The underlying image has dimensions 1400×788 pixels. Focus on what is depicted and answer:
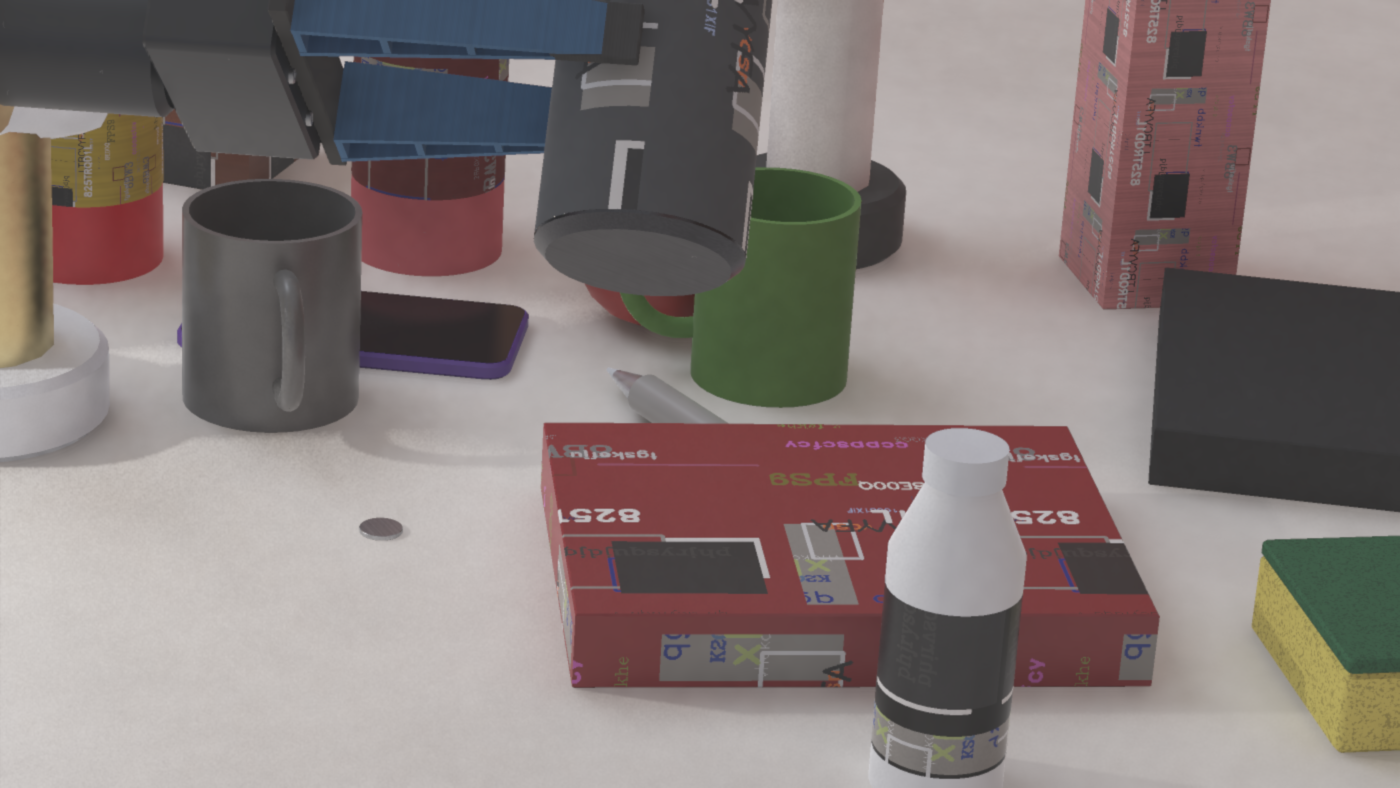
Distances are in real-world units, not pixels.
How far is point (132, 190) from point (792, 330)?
335mm

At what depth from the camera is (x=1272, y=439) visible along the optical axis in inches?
61.80

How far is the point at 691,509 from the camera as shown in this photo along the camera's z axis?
57.53 inches

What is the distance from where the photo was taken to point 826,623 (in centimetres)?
138.4

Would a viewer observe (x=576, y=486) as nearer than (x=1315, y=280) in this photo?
Yes

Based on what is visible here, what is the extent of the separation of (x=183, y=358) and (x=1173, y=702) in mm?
480

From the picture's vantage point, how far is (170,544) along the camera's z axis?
147.7 centimetres

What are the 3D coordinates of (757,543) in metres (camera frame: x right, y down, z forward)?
(0.023, 0.060, 1.436)

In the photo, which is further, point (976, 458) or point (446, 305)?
point (446, 305)

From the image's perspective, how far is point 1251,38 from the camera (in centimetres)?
172.8

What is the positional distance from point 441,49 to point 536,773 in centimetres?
33.5

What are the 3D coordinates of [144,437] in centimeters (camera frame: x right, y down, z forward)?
(-24.3, 1.9, 157.1)

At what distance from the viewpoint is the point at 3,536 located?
58.09 inches

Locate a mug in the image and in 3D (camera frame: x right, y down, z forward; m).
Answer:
(271,305), at (-0.186, -0.038, 1.559)

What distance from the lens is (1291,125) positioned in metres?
2.044

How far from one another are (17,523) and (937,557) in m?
0.424

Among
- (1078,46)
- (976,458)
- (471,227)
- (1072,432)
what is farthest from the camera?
(1078,46)

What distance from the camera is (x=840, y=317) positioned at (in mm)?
1638

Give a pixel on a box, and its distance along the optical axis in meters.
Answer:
[806, 554], 1.429 meters
